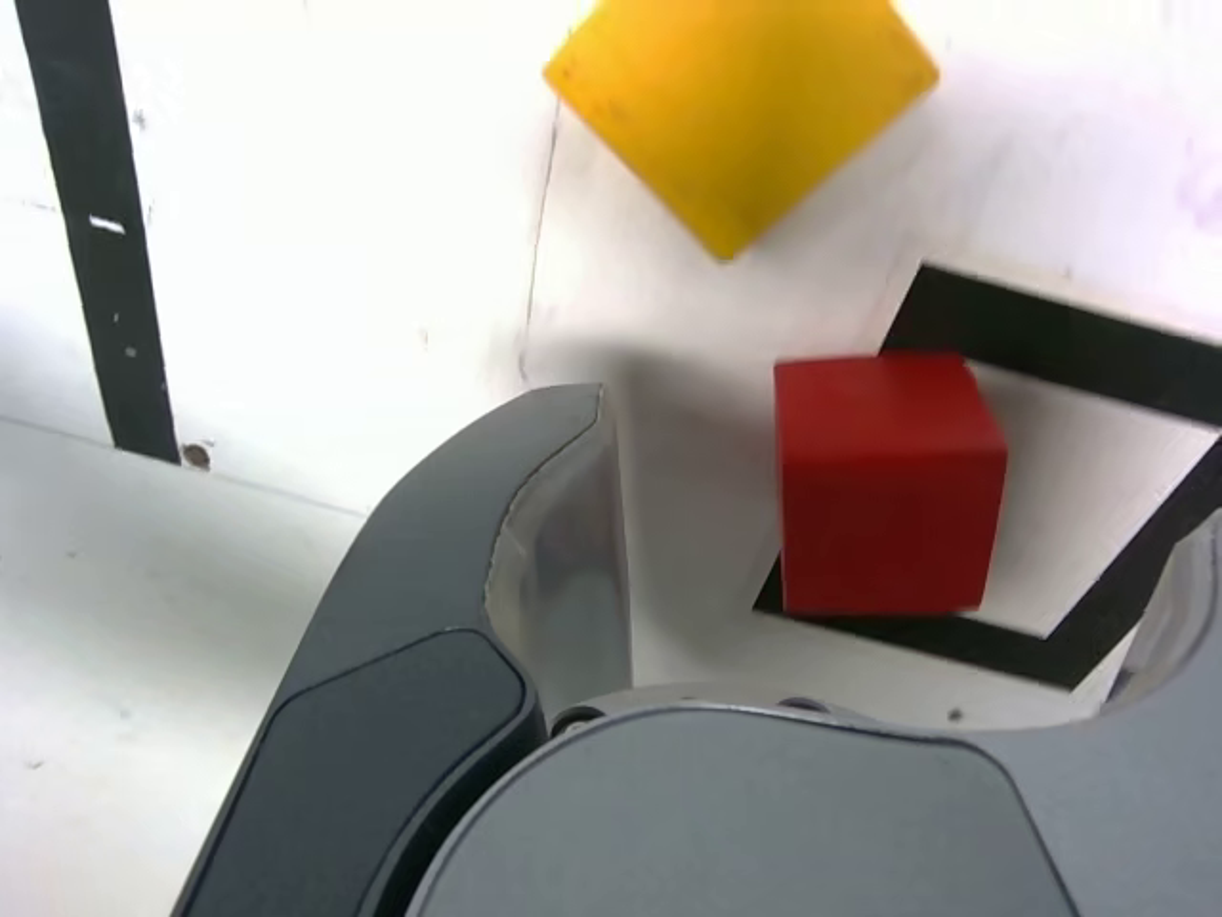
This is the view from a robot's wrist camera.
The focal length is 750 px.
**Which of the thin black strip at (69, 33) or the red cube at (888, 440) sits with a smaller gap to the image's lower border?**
the red cube

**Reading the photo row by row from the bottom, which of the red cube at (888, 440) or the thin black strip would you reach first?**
the red cube

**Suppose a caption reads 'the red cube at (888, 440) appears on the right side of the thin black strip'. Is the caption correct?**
yes

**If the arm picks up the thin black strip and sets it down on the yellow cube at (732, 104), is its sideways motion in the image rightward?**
yes

